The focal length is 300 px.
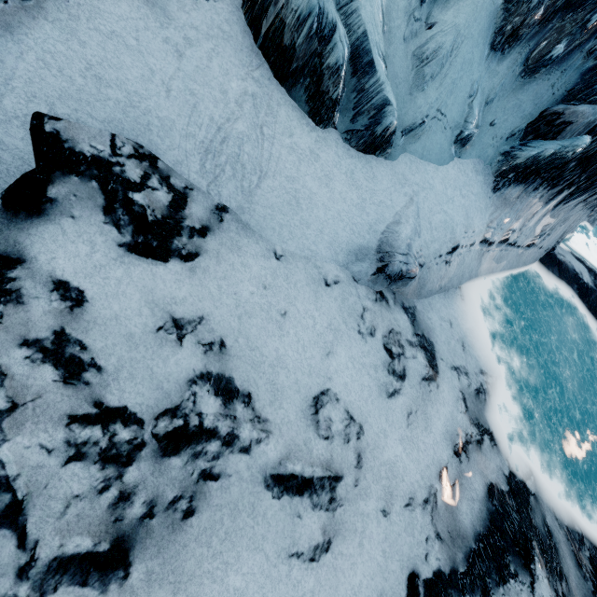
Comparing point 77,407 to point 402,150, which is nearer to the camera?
point 77,407

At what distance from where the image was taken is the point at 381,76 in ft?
20.1

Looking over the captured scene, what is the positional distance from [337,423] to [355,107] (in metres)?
6.49

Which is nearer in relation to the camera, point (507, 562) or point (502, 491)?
point (507, 562)

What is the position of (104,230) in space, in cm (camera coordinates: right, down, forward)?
(-285, -99, 437)

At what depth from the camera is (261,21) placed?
17.5ft

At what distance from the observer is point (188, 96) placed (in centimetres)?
523

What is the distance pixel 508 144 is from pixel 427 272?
14.9 feet

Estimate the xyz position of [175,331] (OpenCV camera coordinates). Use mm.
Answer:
(-1836, 496, 4469)

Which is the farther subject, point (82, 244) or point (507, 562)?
point (507, 562)

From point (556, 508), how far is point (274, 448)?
943 cm

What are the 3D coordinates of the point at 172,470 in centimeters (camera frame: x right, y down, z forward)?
(-165, 225, 390)

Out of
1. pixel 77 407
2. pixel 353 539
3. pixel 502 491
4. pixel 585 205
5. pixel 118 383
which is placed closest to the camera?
pixel 77 407

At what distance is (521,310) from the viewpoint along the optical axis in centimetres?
1191

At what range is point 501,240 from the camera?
10141mm

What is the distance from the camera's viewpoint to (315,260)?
636 centimetres

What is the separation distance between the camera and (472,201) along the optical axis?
873cm

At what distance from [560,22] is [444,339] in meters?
7.86

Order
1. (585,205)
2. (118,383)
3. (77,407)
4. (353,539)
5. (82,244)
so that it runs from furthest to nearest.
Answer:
(585,205) → (353,539) → (82,244) → (118,383) → (77,407)

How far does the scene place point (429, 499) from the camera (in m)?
6.02

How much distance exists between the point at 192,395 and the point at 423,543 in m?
5.19

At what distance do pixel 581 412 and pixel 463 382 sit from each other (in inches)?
315

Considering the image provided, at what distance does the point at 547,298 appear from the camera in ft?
43.7
